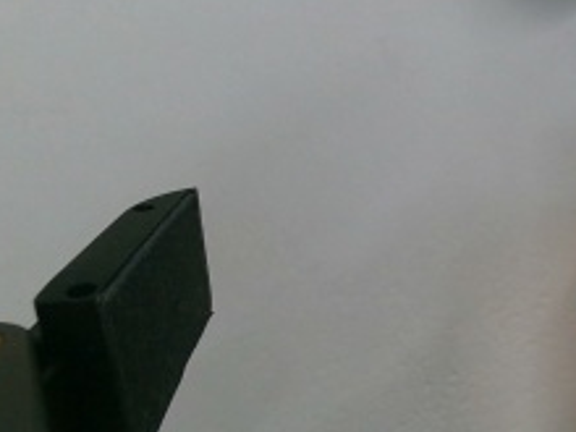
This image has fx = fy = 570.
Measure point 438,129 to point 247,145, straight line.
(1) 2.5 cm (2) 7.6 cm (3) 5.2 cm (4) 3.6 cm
2
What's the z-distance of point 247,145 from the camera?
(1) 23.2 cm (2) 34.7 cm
1
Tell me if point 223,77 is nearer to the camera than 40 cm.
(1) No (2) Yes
2
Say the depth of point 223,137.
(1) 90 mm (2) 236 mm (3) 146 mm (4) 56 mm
2
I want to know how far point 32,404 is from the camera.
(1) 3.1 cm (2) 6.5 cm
2
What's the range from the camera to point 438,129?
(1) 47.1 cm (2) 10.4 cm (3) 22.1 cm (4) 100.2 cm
3
